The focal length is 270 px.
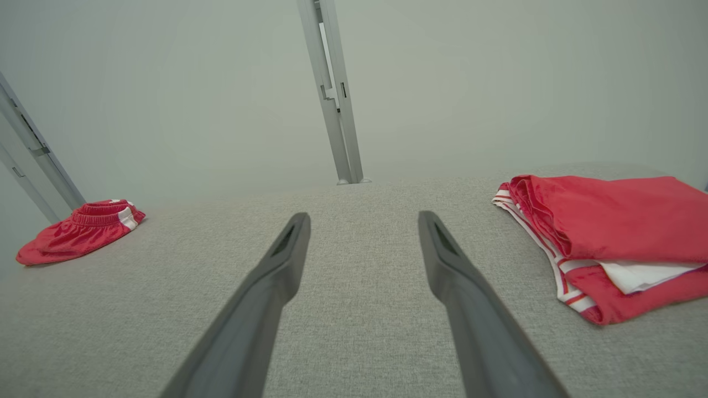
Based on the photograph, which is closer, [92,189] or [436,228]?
[436,228]

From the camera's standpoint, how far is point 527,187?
294mm

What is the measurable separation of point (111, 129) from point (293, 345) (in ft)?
3.251

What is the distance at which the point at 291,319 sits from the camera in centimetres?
23.6

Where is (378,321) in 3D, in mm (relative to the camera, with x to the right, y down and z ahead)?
(20, 100, 221)

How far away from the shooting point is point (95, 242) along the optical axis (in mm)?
417

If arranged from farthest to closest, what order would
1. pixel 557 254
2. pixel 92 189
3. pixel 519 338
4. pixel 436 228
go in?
pixel 92 189, pixel 557 254, pixel 436 228, pixel 519 338

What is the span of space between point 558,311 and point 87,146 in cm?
125.9

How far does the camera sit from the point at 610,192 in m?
0.266

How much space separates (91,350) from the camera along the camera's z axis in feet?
0.808

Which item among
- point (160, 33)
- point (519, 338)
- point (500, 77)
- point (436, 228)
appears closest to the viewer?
point (519, 338)

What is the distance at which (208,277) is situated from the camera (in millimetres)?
302

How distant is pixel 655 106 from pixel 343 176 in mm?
772

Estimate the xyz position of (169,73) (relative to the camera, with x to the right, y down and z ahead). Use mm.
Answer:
(-494, -335, 718)

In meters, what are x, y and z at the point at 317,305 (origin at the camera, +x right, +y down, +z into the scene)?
(-0.032, 0.096, 0.244)

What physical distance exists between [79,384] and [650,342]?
1.459 ft

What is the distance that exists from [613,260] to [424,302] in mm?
152

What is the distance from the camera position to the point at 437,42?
1.959 feet

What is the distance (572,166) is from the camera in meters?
0.410

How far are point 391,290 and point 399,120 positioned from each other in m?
0.534

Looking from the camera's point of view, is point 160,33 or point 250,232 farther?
point 160,33

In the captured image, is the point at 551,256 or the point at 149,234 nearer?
the point at 551,256

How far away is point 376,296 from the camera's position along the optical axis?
242 millimetres
